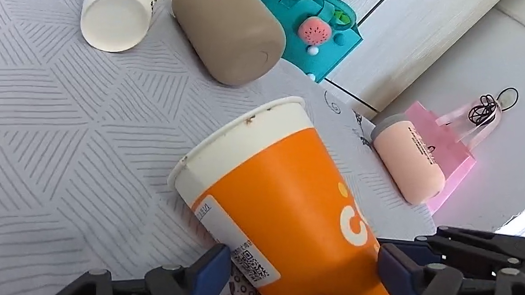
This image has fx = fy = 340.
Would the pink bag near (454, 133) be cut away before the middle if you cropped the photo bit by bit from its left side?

no

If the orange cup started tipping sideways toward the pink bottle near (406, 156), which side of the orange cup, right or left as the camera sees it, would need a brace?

right

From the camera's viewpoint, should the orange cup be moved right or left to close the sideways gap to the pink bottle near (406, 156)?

right

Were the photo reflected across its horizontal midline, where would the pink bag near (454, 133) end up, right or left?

right

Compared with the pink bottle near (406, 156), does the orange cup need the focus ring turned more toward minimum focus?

yes

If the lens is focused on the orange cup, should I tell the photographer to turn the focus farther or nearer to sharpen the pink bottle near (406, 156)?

farther

